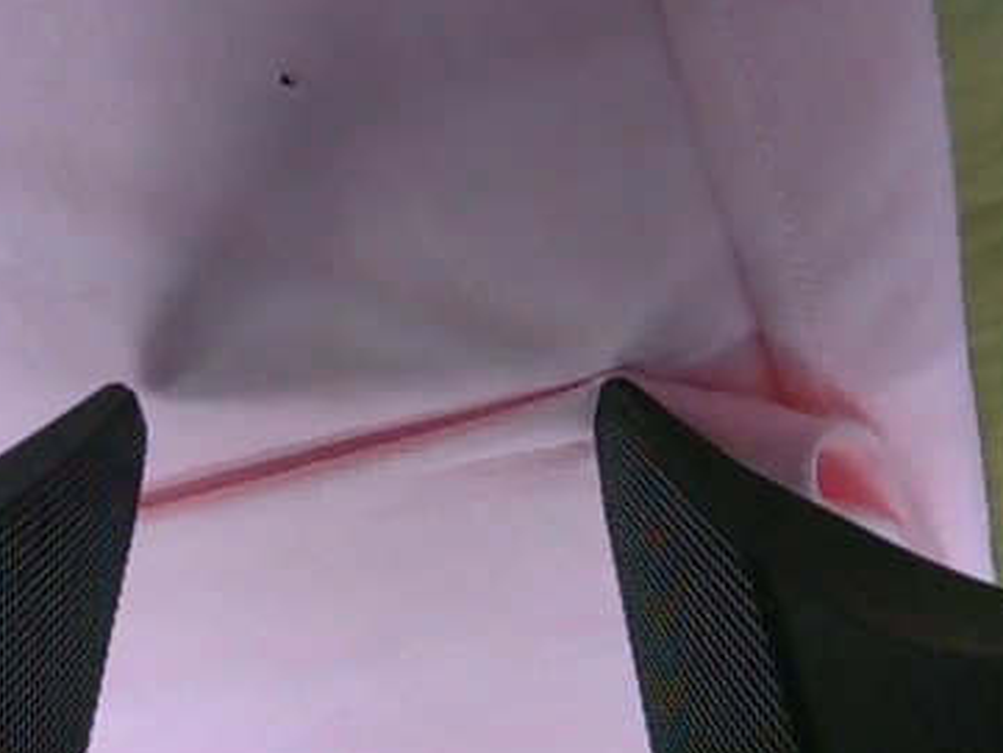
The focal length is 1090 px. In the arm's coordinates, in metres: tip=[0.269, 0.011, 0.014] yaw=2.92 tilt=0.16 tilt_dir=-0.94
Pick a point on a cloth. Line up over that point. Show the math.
Cloth: pixel (209, 9)
Where the gripper would land: (365, 397)
Gap right in the image: about -0.014 m
Gap up in the image: about 0.060 m
Image right, in the arm's axes = (cos(yaw), sin(yaw)) = (cos(2.92), sin(2.92)) = (-0.976, 0.220)
Image up, in the arm's axes = (-sin(yaw), cos(yaw)) = (-0.220, -0.976)
Move = gap right * image right + gap up * image up = -0.014 * (-0.976, 0.220) + 0.060 * (-0.220, -0.976) = (0.000, -0.062) m
Target = tip + move = (0.269, 0.011) + (0.000, -0.062) = (0.269, -0.051) m
Distance to move = sqrt(0.000^2 + (-0.062)^2) = 0.062 m
Lined up already (within 0.02 m)? 0.062 >= 0.02, so no
